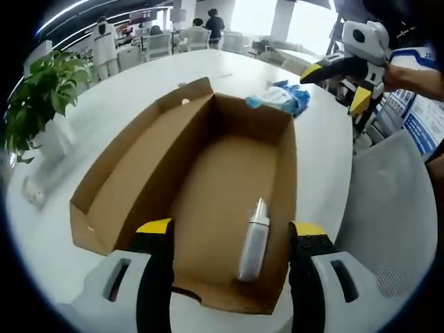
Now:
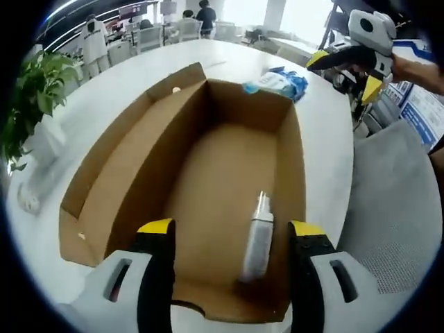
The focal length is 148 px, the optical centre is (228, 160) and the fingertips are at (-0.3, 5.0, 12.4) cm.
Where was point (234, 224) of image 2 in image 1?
[234, 225]
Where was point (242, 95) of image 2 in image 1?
[246, 109]
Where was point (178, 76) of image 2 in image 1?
[187, 89]
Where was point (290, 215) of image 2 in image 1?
[284, 219]
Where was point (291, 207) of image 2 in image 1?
[284, 213]
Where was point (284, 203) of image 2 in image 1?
[279, 209]
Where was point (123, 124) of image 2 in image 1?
[134, 129]
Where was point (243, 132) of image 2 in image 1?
[246, 144]
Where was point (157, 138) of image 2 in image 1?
[169, 147]
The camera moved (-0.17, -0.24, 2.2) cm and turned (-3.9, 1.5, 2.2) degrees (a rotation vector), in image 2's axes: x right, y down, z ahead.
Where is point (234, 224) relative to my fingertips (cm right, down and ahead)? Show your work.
Match in image 1: (234, 225)
Lens distortion: too large to triangulate
Estimated depth ≈ 18.2 cm
Right of the camera ≈ 0.8 cm
Down from the camera ≈ 8.4 cm
Offset = (right, down, depth) - fingertips = (0.8, 8.4, 18.2) - (-0.3, 5.0, 12.4) = (1.1, 3.4, 5.8) cm
If I closed now, would that point be between the fingertips? no
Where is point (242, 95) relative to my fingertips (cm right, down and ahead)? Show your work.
Match in image 1: (246, 109)
Lens distortion: small
Without the rotation = (246, 109) rotated by (3.9, -1.5, -2.2) degrees = (240, 97)
Shift in x = 240 - 242 = -2 px, too small to triangulate
Estimated depth ≈ 23.4 cm
Right of the camera ≈ 2.4 cm
Down from the camera ≈ -11.2 cm
Offset = (right, down, depth) - fingertips = (2.4, -11.2, 23.4) - (-0.3, 5.0, 12.4) = (2.7, -16.2, 11.0) cm
If I closed now, would that point be between the fingertips? no
